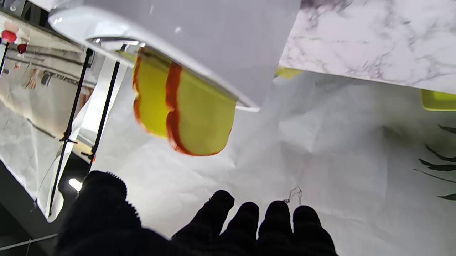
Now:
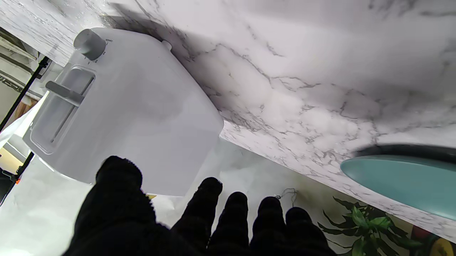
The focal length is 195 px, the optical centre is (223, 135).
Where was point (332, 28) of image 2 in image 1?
out of view
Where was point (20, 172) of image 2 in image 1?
[94, 151]
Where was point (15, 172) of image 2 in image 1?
[90, 152]
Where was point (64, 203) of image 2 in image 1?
[134, 172]
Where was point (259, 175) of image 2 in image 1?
[328, 116]
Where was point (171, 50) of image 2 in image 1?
out of view
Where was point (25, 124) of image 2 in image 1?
[88, 111]
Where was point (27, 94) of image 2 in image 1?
[83, 84]
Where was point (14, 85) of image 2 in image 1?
[72, 80]
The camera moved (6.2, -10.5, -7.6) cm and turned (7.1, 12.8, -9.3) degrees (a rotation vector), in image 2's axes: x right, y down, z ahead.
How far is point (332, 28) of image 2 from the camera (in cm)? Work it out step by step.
Match in image 1: out of view, so can't triangulate
Depth ≈ 10.9 cm
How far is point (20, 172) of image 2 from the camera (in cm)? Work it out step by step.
Match in image 1: (94, 151)
Lens distortion: too large to triangulate
Depth ≈ 90.0 cm
